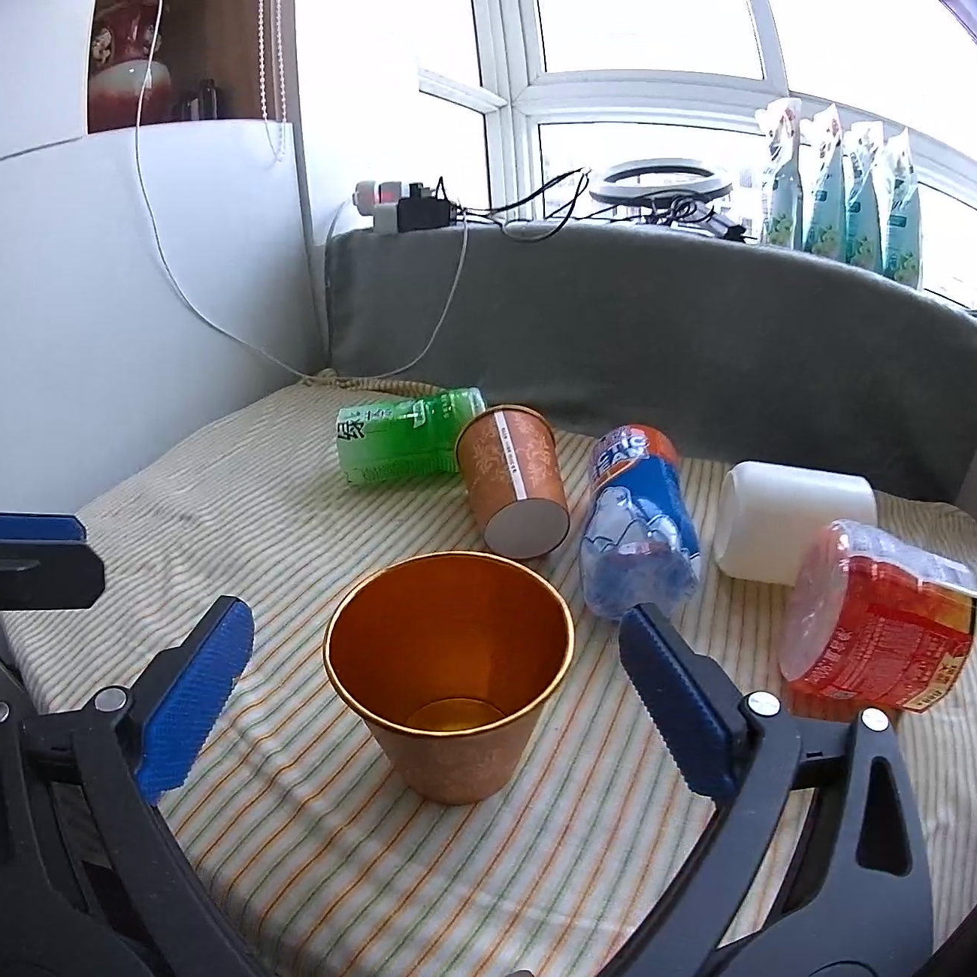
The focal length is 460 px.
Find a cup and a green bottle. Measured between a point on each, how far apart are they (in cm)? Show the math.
Cup: pixel (506, 459), depth ≈ 28.8 cm
Green bottle: pixel (398, 439), depth ≈ 36.1 cm
Gap in the image plane ≈ 7.5 cm
Depth gap = 36.1 − 28.8 = 7.3 cm
Total distance = √(gap in the image plane² + depth gap²) = √(7.5² + 7.3²) = 10.5 cm
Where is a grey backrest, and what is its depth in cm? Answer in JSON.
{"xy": [766, 354], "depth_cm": 34.6}
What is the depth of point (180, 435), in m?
0.539
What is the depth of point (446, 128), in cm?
91.7
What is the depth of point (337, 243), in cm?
58.7
